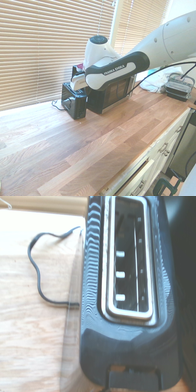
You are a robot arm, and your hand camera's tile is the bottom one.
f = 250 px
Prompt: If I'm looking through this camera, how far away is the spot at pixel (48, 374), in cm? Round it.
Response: 30 cm

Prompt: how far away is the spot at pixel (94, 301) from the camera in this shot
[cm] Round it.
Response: 19 cm

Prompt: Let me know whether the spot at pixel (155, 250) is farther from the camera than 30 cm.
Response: no

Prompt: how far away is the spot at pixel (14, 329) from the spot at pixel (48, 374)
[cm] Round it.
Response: 7 cm

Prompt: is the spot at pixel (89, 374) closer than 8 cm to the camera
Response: no

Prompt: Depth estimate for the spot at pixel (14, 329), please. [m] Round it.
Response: 0.31 m

